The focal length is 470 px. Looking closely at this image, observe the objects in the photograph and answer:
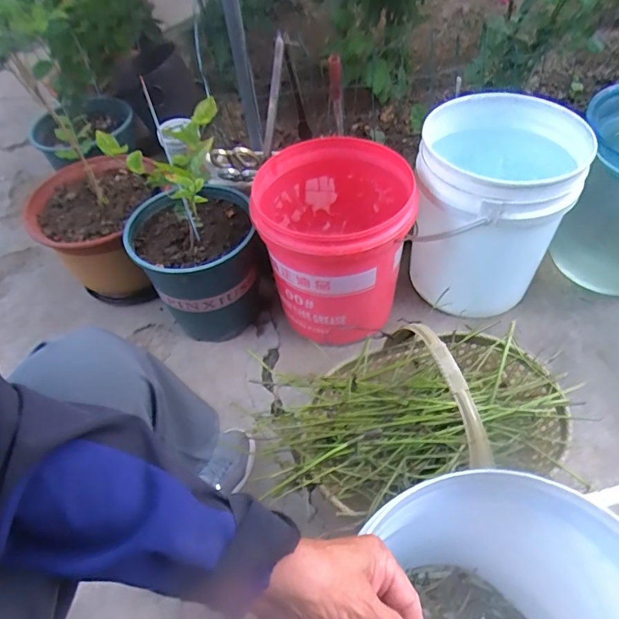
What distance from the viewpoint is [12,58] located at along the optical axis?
89.8 cm

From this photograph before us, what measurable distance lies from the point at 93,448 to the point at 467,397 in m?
0.461

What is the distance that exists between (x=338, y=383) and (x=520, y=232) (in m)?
0.430

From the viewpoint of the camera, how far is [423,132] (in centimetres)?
91.7

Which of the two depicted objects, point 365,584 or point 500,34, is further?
point 500,34

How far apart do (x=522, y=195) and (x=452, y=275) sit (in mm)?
219

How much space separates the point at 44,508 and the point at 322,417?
1.550 feet

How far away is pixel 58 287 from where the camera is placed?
1.219 m

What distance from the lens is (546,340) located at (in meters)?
1.020

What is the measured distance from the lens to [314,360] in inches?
39.59

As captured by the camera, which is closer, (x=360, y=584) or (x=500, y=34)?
(x=360, y=584)

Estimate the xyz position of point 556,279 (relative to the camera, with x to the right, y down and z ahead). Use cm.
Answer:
(58.0, -7.1, 110.0)

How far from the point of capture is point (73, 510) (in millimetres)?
318

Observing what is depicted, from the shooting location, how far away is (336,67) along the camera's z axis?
0.909 meters

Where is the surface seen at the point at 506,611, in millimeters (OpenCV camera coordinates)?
(287, 440, 684)

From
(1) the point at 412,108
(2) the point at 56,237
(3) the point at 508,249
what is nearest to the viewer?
(3) the point at 508,249

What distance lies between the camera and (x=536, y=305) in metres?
1.061

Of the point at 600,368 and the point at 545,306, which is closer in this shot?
the point at 600,368

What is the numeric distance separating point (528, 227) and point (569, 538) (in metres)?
0.533

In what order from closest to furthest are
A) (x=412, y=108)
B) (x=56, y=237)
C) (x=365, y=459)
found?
(x=365, y=459)
(x=56, y=237)
(x=412, y=108)

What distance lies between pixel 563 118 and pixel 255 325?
750 millimetres

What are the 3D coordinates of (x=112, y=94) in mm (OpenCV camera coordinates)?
(-555, -603, 1318)

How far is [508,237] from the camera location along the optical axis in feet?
2.816
